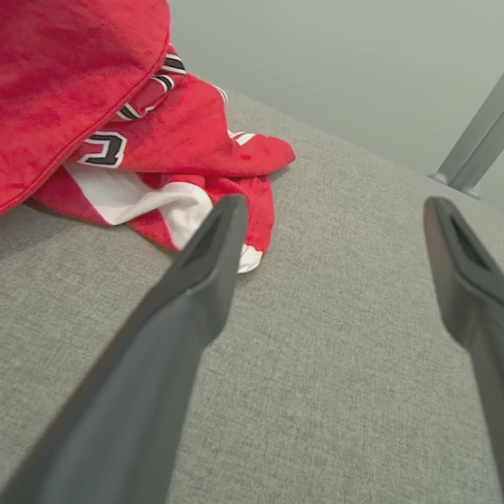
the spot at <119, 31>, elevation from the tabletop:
102 millimeters
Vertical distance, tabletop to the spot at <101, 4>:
111 millimeters
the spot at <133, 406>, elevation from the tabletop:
137 millimeters
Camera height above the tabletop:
205 millimeters
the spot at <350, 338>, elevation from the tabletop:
0 millimeters
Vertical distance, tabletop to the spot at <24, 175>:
40 millimeters
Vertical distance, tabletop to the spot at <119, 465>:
138 millimeters
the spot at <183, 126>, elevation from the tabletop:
46 millimeters
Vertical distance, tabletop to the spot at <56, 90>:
69 millimeters
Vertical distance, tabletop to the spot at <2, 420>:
0 millimeters
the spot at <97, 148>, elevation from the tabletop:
43 millimeters
